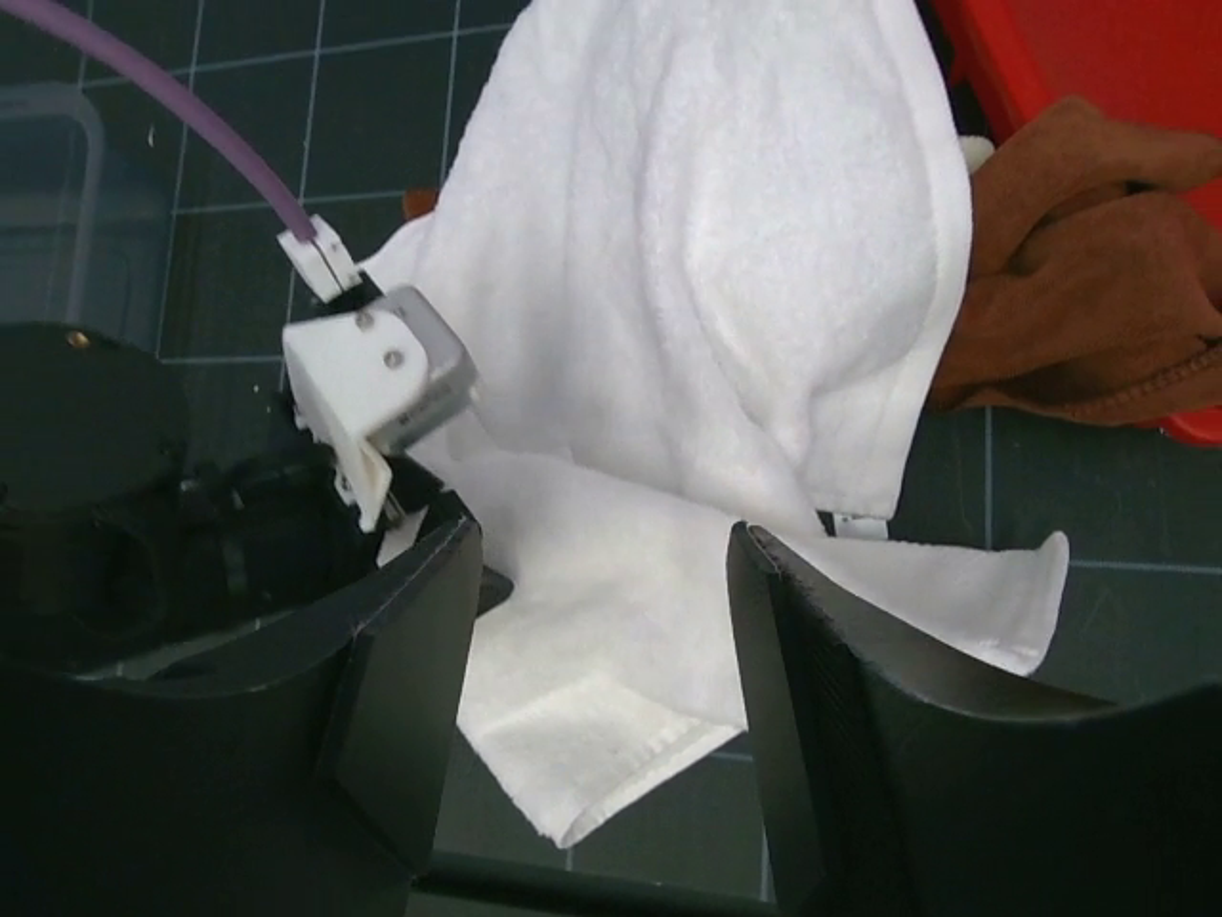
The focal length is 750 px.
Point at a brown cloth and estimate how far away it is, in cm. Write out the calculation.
Position in the image: (1089, 323)
Opposite edges: (1073, 418), (1105, 118)
Size in pixels = √((1105 − 1073)² + (418 − 118)²) = 302 px
Physical size ≈ 12.2 cm
Distance from the camera = focal length × physical size / size in pixels = 750 × 12.2 / 302 = 30.3 cm
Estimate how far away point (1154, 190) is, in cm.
30.5
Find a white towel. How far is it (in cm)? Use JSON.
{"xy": [690, 249], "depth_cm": 33.1}
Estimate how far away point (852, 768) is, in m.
0.08
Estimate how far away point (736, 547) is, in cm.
14.6
